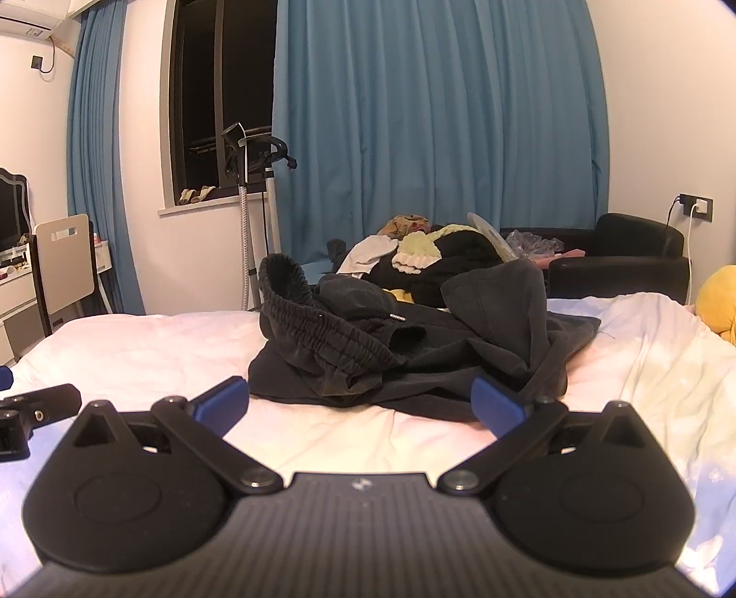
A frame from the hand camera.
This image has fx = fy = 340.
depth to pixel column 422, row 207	1.5 m.
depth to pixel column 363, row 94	1.4 m.
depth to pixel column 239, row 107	1.5 m.
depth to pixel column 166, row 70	1.4 m.
